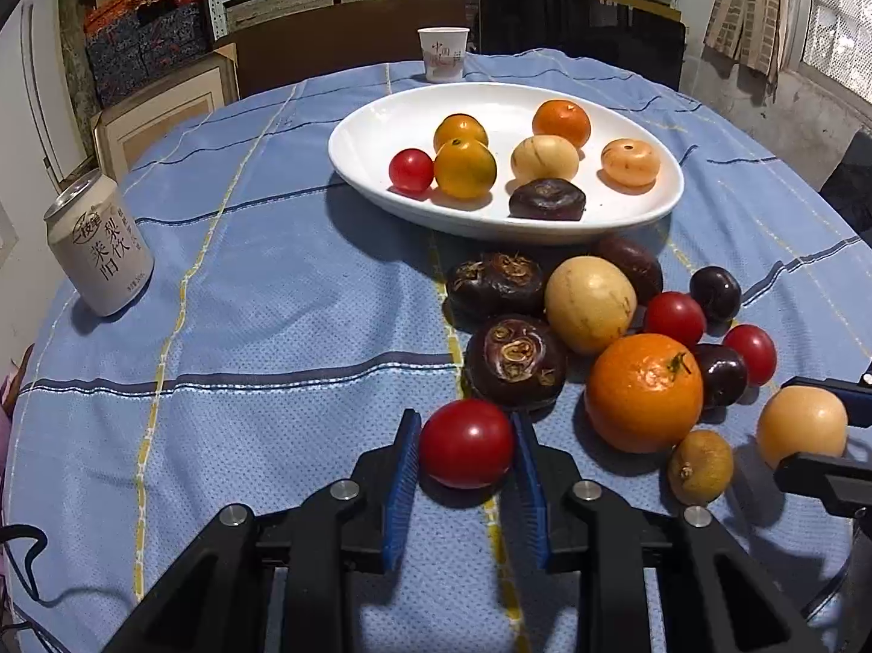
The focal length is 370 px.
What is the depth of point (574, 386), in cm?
14.9
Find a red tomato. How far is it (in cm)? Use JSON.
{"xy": [467, 443], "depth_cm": 10.6}
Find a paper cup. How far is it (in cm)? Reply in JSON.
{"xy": [444, 54], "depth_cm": 40.5}
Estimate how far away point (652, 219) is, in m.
0.171
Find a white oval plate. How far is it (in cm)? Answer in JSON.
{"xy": [373, 144], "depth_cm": 25.1}
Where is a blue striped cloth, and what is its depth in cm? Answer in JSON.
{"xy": [259, 295], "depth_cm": 17.9}
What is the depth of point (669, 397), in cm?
10.7
